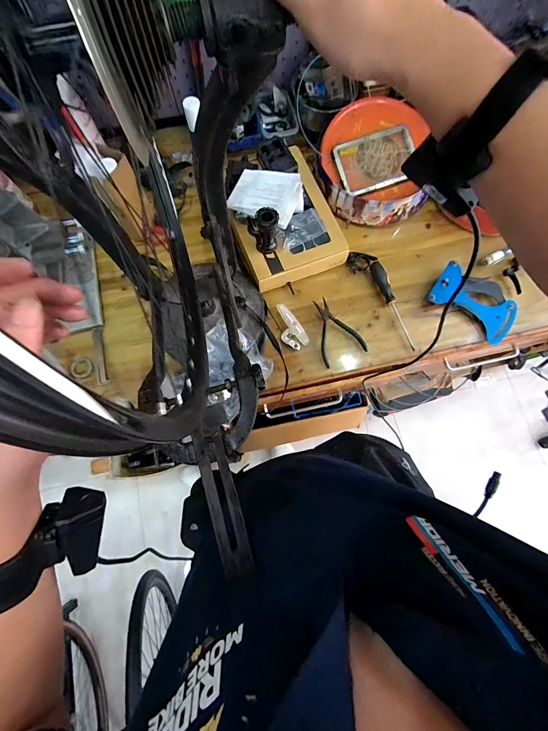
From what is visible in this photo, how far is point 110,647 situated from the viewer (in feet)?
3.937

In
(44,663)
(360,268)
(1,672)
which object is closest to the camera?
(1,672)

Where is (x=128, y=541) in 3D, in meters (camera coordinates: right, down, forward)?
(-0.609, 0.738, 1.296)

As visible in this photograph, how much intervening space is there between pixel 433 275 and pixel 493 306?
0.159m

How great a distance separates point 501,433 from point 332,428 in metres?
1.043

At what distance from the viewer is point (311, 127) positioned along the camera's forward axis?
2.708ft

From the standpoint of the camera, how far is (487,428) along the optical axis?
152.5 cm

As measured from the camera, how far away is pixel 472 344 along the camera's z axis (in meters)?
0.725

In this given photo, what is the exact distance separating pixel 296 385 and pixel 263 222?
341 mm

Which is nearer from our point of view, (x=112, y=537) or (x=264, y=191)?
(x=264, y=191)

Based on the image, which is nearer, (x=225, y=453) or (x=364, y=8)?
(x=364, y=8)

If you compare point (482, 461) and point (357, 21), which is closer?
point (357, 21)

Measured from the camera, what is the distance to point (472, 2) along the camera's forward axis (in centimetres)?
71.5

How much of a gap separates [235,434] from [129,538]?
1322 mm

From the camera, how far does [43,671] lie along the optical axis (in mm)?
243

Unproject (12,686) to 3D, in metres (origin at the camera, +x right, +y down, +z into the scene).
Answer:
(-0.188, 0.231, 0.224)

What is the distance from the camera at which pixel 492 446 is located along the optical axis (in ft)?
4.933

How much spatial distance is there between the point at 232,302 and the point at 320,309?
1.085ft

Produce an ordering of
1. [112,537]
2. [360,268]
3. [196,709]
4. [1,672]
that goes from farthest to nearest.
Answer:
[112,537] → [360,268] → [1,672] → [196,709]

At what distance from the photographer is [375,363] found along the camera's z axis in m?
0.707

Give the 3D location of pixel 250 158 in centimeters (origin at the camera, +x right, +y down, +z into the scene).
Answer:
(-5.5, -49.3, 74.0)

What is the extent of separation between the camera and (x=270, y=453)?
4.463 ft

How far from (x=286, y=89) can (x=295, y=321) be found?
608 millimetres
